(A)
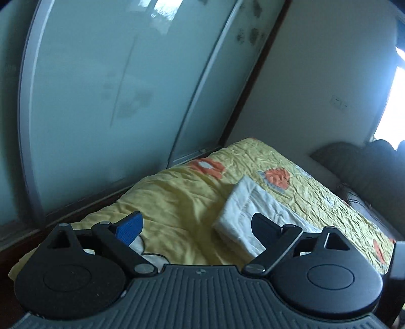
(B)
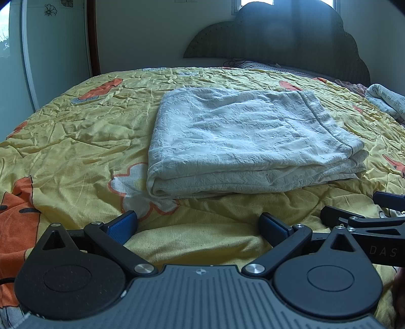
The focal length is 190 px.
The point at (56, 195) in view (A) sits 512 millimetres from the camera.
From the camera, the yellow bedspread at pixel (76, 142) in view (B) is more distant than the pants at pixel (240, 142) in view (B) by 37 millimetres.
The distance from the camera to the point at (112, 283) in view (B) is 50 millimetres.
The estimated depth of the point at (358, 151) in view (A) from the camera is 1191 millimetres.
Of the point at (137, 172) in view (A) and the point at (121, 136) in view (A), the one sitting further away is the point at (137, 172) in view (A).
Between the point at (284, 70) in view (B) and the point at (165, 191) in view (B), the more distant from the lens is the point at (284, 70) in view (B).
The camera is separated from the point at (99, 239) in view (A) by 76 millimetres.
